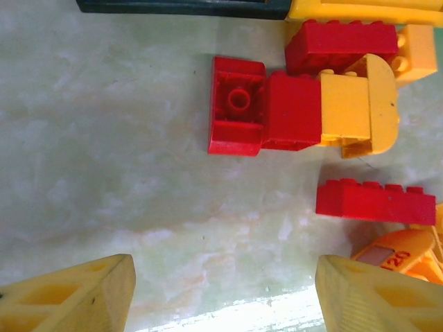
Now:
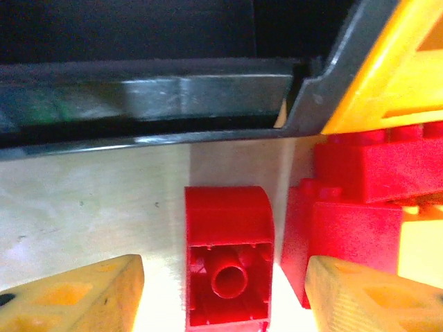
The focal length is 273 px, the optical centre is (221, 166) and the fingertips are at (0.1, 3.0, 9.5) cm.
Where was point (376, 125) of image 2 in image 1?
[317, 10]
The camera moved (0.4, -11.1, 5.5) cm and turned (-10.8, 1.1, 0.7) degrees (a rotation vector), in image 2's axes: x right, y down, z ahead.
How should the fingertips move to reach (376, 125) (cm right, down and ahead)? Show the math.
Same point in image 1: (317, 10)
Lens distortion: small
Without the rotation = (317, 10) rotated by (10.8, -1.1, -0.7) degrees = (322, -67)
Disparity in y = -67 − 125 = -192 px
Pixels from centre = -67 − 166 = -233 px
Depth = (focal length × move down − pixels from centre × move ahead) / disparity = (273 × (-11.1) − (-233) × 5.5) / (-192) = (-3030.3 − (-1281.5)) / (-192) = -1748.8 / (-192) = 9.1 cm
Right of the camera = (x − centre x) × depth / focal length = (376 − 221) × 9.1 / 273 = 5.2 cm
Down from the camera = (y − centre y) × depth / focal length = (125 − 166) × 9.1 / 273 = -1.4 cm
Offset = (right, down, depth) − fingertips = (5.2, -1.4, 9.1) − (0.1, 3.0, 9.5) = (5.1, -4.4, -0.4) cm
Between the fingers? no
